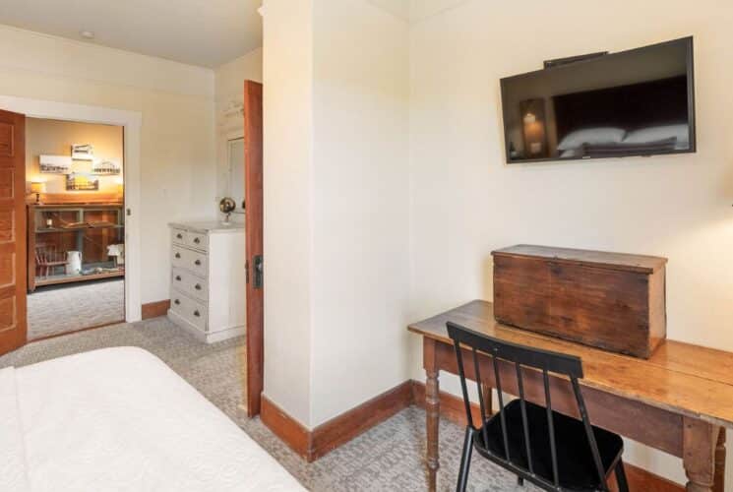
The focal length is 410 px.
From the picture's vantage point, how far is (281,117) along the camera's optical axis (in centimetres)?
207

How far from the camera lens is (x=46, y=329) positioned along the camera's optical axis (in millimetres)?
3971

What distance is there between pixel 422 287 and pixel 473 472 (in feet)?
3.24

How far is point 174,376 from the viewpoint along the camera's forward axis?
1.37 metres

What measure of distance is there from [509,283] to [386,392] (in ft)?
3.58

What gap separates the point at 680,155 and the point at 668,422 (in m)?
0.99

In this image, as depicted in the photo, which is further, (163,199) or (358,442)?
(163,199)

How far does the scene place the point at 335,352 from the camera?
6.82ft

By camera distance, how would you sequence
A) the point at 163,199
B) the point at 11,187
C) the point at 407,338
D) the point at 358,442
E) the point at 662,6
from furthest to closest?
1. the point at 163,199
2. the point at 11,187
3. the point at 407,338
4. the point at 358,442
5. the point at 662,6

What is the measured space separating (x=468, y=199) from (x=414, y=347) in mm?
974

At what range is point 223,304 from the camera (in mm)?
3623

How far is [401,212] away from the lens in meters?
2.41

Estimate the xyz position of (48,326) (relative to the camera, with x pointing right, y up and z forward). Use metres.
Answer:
(-3.19, -0.80, 4.07)

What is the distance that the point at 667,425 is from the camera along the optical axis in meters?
1.13

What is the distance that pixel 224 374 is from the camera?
2947 mm

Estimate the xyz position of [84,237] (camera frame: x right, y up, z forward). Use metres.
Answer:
(-4.54, 0.13, 6.52)

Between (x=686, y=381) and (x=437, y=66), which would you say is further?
(x=437, y=66)

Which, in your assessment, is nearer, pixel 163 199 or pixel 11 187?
pixel 11 187

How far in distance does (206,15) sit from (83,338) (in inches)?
118

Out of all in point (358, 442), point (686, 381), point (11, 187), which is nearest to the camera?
point (686, 381)

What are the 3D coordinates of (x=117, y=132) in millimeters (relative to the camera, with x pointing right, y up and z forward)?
(-4202, 1918, 6848)

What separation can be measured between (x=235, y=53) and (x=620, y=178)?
3.60 meters

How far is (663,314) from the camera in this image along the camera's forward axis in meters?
1.55
